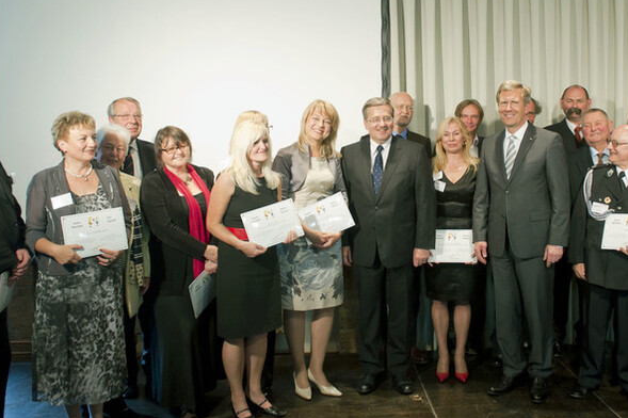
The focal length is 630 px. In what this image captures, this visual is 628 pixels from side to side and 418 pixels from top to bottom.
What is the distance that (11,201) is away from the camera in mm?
3092

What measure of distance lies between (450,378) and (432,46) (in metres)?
2.52

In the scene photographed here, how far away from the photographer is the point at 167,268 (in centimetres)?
342

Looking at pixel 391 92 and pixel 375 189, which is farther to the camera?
pixel 391 92

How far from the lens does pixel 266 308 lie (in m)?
3.43

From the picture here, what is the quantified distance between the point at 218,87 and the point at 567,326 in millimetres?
3238

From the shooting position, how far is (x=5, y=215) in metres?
3.01

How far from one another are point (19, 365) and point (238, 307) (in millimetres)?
2392

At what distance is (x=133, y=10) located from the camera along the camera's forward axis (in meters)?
4.79

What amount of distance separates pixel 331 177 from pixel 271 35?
165 cm

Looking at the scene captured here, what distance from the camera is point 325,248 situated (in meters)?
3.70

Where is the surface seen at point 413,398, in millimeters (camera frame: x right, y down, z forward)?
(590, 1109, 3776)

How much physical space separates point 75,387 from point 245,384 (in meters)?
0.99

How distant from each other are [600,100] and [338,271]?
2833 mm

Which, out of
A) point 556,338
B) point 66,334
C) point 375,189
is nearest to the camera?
point 66,334

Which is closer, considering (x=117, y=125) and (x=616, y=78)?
(x=117, y=125)

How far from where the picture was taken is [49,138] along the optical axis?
191 inches

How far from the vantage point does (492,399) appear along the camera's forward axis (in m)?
3.70

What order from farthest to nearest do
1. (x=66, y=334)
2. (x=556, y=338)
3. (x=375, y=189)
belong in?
1. (x=556, y=338)
2. (x=375, y=189)
3. (x=66, y=334)

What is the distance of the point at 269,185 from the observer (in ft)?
11.1

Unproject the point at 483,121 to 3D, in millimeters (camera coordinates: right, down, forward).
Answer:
(1368, -708, 4965)

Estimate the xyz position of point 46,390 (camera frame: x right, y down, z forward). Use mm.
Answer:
(-1226, 832, 3133)

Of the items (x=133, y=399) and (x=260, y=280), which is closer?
(x=260, y=280)
